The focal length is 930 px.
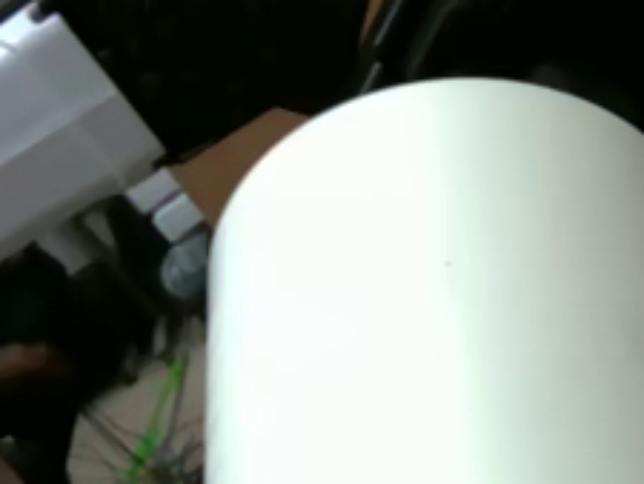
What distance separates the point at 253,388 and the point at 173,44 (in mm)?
181

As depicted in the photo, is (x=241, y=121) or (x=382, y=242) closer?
(x=382, y=242)

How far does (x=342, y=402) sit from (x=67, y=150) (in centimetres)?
21.3

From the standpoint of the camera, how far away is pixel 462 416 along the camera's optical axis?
0.09 m

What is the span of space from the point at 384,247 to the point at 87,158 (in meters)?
0.20

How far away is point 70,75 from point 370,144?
185 mm

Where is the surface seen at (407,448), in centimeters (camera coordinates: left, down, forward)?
(-0.8, 1.9, 8.6)

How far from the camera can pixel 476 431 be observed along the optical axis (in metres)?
0.09

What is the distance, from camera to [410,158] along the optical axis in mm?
106

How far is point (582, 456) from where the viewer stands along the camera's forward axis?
0.08 metres

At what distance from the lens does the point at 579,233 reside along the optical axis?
0.327 ft

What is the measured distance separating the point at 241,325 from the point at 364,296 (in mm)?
17

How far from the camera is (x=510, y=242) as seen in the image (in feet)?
0.32

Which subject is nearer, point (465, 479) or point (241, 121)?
point (465, 479)

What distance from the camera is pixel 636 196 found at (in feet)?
0.35

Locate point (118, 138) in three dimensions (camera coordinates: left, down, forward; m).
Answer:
(0.057, -0.029, 0.283)

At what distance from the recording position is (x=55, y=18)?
0.27 m

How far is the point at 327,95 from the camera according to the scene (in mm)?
267

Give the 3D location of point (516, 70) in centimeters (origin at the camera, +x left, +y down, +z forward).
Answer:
(-3.9, -3.4, 18.6)
